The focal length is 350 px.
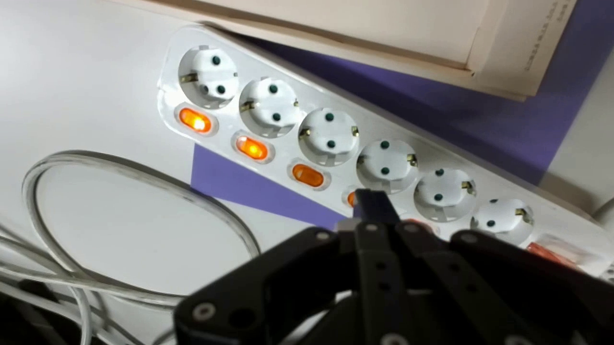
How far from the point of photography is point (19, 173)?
0.313 meters

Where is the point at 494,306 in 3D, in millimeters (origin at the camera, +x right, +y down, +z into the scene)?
(42, 30, 80)

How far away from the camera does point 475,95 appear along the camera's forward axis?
240mm

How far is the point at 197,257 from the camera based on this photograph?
0.322 m

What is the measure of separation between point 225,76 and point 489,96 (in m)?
0.179

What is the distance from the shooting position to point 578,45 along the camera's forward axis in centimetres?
22.1

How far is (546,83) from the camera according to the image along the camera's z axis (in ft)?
0.761

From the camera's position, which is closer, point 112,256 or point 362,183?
point 362,183

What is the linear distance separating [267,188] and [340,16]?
0.459 feet

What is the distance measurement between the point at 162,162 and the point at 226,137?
86 millimetres

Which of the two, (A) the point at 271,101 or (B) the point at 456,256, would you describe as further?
(A) the point at 271,101

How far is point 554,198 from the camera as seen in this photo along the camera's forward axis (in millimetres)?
235

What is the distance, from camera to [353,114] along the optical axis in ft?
0.718

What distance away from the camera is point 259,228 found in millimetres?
303

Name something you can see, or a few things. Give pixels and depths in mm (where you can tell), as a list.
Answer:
- purple sheet (254,179)
- adapter (342,178): 234 mm

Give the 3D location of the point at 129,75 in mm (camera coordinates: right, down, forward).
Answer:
(-135, -74, 266)

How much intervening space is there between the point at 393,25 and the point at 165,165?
0.671 ft

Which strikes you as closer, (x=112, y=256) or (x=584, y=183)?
(x=584, y=183)
